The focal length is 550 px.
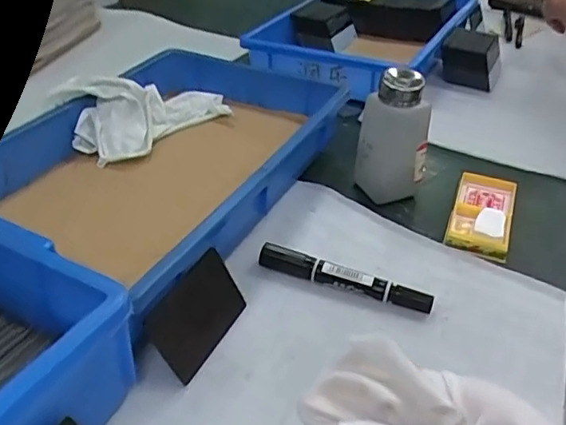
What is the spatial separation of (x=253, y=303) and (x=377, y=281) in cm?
10.1

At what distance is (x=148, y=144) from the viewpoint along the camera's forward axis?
547 mm

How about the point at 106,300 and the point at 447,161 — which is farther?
the point at 447,161

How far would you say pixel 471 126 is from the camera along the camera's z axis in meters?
0.723

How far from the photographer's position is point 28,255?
1.098ft

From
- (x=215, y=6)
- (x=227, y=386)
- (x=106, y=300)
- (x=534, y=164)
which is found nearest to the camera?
(x=106, y=300)

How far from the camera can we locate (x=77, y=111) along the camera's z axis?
55.6cm

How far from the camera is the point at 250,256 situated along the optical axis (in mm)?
476

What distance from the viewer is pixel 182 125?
0.594m

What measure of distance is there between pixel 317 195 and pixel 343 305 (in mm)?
130

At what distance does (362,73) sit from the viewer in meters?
0.675

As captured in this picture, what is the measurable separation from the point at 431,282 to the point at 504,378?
9.9 cm

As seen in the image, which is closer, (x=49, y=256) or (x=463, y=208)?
(x=49, y=256)

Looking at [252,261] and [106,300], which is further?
[252,261]

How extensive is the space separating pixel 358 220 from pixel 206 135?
0.625 ft

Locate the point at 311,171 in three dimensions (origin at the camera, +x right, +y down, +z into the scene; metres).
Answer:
(0.030, -0.042, 0.570)

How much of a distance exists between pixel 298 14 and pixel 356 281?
490 millimetres

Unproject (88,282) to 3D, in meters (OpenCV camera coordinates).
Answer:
(-0.113, 0.041, 0.321)

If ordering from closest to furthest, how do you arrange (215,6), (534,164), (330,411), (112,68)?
(330,411)
(534,164)
(112,68)
(215,6)

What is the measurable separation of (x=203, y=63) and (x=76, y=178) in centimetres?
20.9

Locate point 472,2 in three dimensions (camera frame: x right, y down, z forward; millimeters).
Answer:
(288, -319, 844)

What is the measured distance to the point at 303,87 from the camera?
60.1cm

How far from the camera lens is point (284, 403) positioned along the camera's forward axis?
0.368 m
